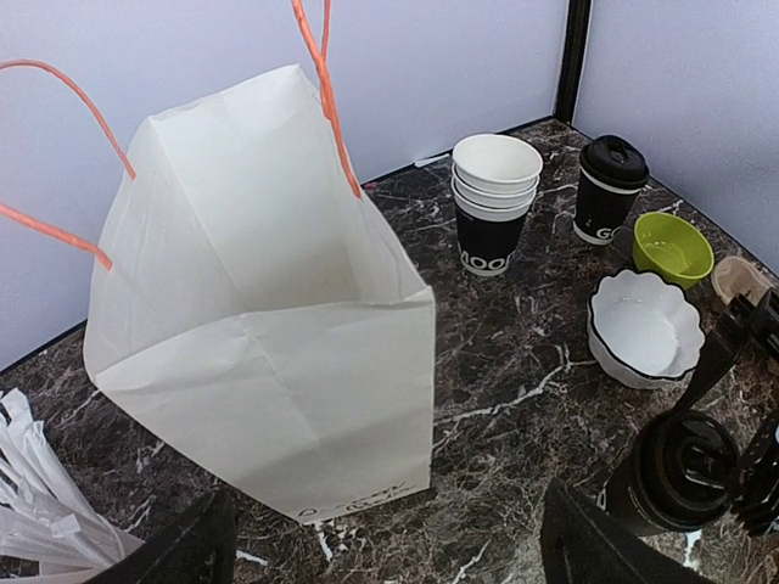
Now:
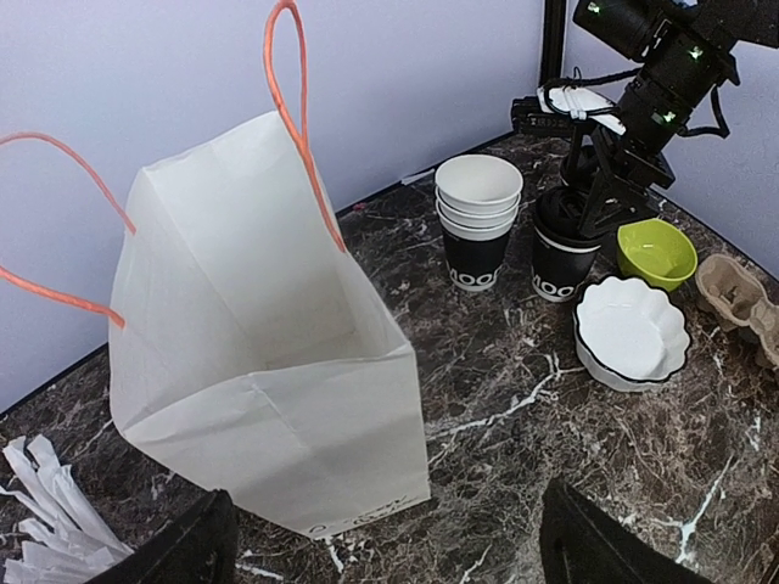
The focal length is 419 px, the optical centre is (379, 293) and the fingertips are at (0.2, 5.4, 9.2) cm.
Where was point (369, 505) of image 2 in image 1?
[364, 490]
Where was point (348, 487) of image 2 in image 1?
[344, 467]
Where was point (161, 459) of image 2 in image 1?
[136, 414]
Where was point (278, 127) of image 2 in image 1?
[296, 81]
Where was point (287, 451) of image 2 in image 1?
[280, 418]
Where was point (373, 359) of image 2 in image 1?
[385, 305]
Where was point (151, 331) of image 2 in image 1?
[141, 280]
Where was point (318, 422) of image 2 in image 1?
[316, 384]
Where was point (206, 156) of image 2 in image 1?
[216, 107]
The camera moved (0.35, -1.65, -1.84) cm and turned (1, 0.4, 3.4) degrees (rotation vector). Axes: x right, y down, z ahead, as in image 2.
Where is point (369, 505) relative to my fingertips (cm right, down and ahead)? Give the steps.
Match in image 1: (364, 490)
Lens distortion: too large to triangulate
Depth ≈ 28.4 cm
Right of the camera ≈ -0.7 cm
Down from the camera ≈ 15.7 cm
From the fingertips = (right, down, depth) - fingertips = (-0.7, 15.7, 28.4) - (0.2, 5.4, 9.2) = (-0.9, 10.3, 19.2) cm
Would the fingertips close on that exact spot? no
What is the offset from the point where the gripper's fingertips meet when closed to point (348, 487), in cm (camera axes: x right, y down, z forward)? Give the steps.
Match in image 1: (344, 467)
Lens distortion: too large to triangulate
Depth ≈ 23.6 cm
Right of the camera ≈ -1.9 cm
Down from the camera ≈ 11.8 cm
From the fingertips = (right, down, depth) - fingertips = (-1.9, 11.8, 23.6) - (0.2, 5.4, 9.2) = (-2.1, 6.4, 14.4) cm
Would the fingertips close on that exact spot? no
